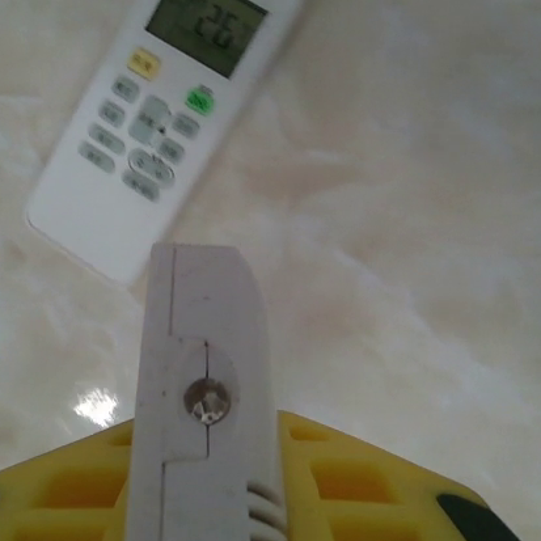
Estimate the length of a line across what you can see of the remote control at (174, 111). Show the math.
Actual span: about 5.5 cm
Edge pixels: (97, 69), (223, 137)
Apparent span = sqrt((223 - 97)^2 + (137 - 69)^2) = 143 px
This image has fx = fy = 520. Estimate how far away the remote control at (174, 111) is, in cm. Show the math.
Distance = focal length * actual span / apparent span = 520 * 5.5 / 143 = 20.0 cm
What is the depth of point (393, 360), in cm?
19.5
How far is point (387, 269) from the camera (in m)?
0.193
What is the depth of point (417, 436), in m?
0.195
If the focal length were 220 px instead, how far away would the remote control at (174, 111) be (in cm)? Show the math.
Distance = focal length * actual span / apparent span = 220 * 5.5 / 143 = 8.5 cm
